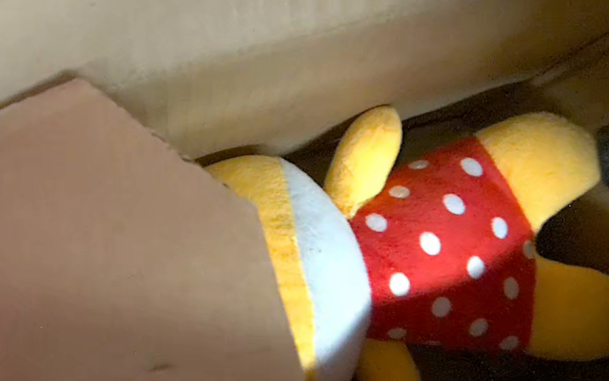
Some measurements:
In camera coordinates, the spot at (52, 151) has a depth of 3.9 inches.
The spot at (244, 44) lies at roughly 4.9 inches from the camera.
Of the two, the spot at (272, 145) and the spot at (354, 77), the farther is the spot at (272, 145).
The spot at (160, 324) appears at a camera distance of 3.6 inches.
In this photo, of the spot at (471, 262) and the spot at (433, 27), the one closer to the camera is the spot at (433, 27).
